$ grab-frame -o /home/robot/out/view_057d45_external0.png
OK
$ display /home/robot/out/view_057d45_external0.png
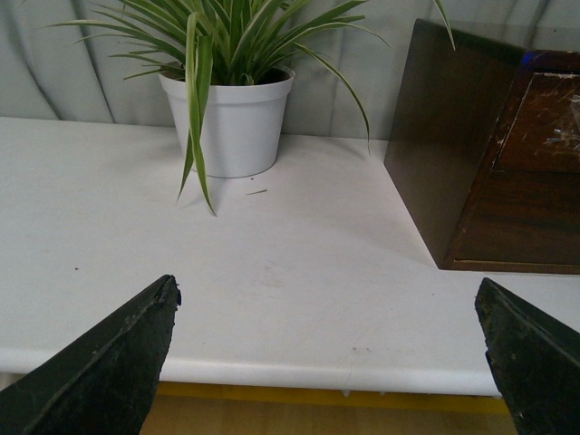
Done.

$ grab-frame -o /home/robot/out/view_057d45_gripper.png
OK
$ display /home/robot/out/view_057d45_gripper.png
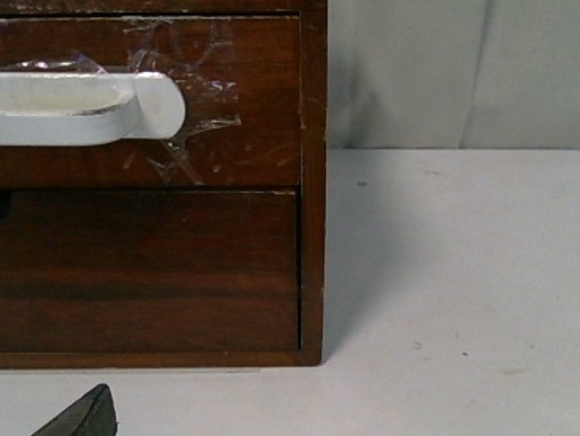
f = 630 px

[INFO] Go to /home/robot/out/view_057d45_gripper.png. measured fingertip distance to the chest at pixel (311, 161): 214mm
